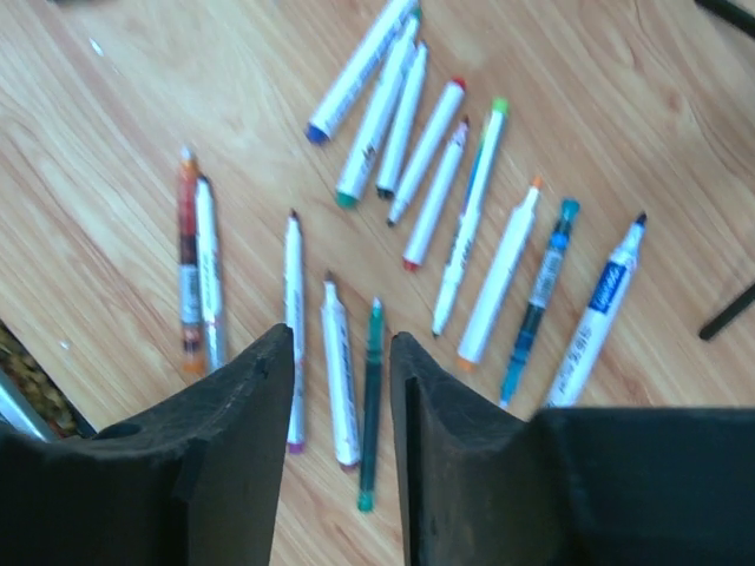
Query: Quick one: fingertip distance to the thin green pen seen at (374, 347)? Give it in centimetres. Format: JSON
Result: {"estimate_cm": 12.9}
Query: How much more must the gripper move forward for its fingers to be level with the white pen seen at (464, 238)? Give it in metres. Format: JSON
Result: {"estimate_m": 0.110}
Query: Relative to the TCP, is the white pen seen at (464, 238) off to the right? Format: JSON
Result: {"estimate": true}
